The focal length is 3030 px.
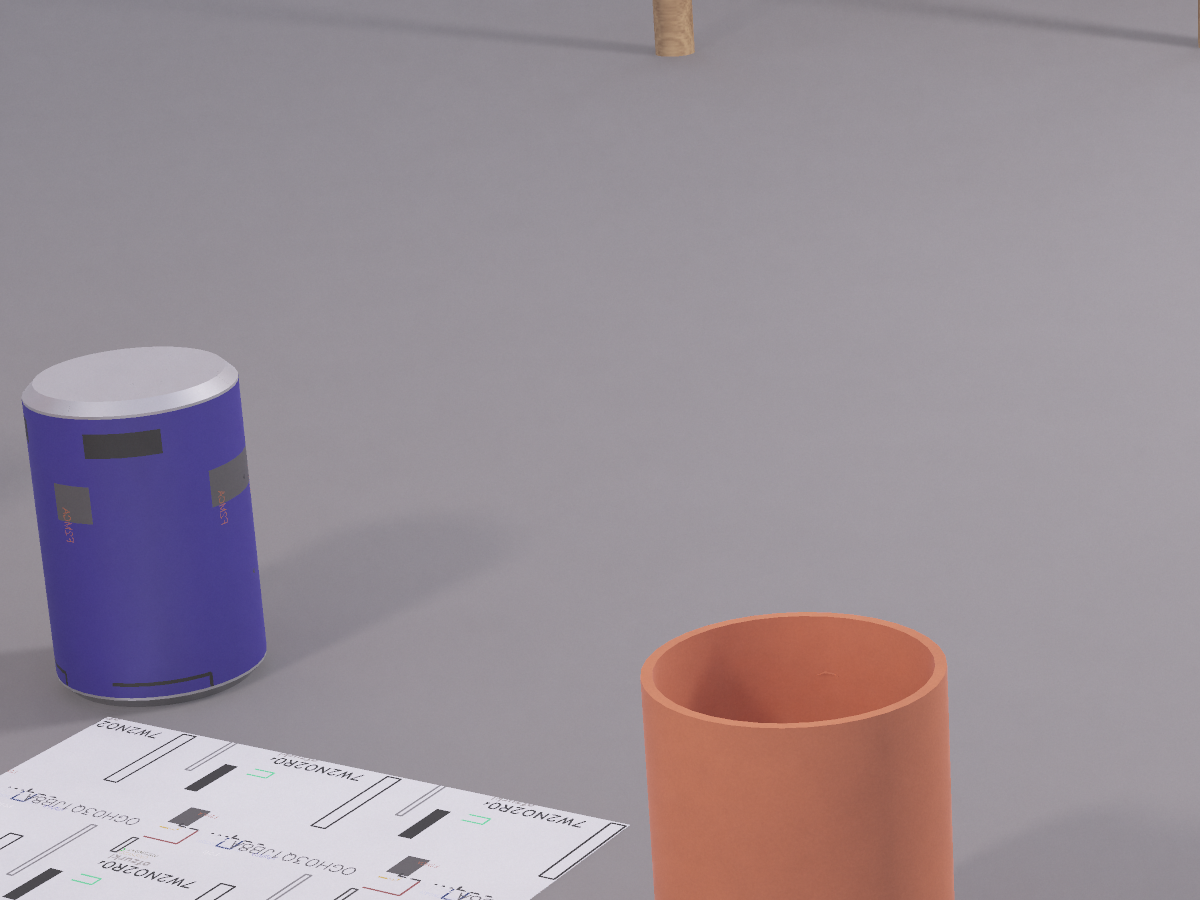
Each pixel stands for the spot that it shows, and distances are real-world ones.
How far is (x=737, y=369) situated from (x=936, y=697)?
0.644m

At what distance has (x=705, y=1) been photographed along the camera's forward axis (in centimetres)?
235.2

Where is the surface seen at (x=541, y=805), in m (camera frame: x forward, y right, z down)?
(0.944, -0.018, 0.111)

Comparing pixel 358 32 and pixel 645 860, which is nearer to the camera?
pixel 645 860

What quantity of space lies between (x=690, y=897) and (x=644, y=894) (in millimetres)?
123

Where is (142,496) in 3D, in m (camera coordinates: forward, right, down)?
(1.015, -0.153, 0.016)

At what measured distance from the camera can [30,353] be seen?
4.892 feet

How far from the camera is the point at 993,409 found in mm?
1303

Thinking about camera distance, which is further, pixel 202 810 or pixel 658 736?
pixel 202 810

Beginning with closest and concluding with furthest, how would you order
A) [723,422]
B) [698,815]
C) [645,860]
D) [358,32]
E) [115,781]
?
[698,815]
[645,860]
[115,781]
[723,422]
[358,32]

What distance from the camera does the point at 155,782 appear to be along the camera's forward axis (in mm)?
979

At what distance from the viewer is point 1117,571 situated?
3.631 feet

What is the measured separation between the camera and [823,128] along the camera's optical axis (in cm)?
187.5

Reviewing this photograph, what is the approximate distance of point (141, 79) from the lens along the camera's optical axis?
7.173 ft

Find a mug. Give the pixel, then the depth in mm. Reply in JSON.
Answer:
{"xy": [799, 779], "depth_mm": 734}

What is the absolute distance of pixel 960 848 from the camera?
2.938ft

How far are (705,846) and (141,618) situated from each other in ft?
1.098

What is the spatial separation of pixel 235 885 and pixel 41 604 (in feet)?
0.900
